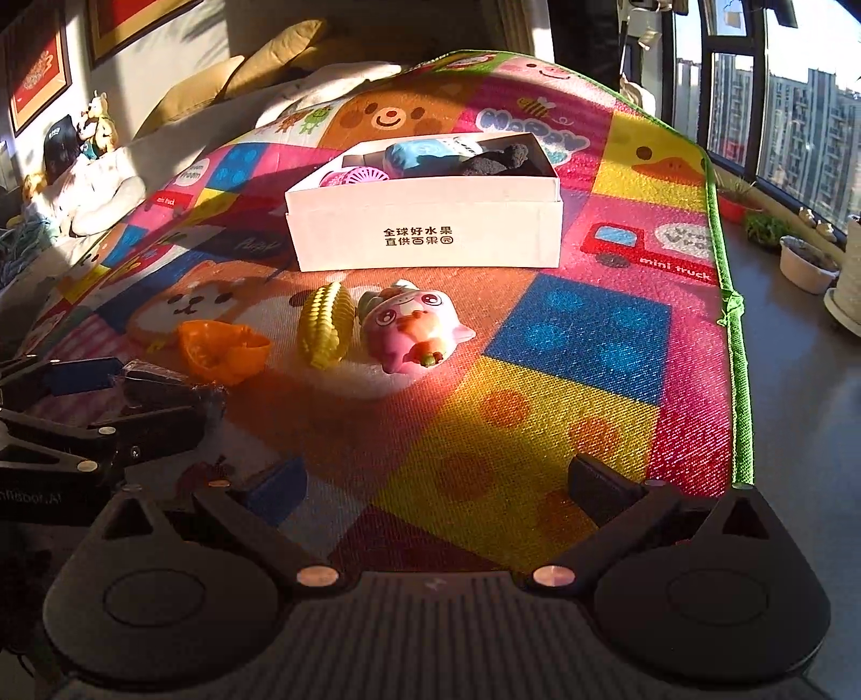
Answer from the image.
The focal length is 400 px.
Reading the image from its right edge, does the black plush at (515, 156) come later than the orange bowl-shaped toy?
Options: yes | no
no

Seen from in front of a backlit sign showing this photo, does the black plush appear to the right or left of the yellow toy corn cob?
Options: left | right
right

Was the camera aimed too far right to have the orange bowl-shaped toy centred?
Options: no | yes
yes

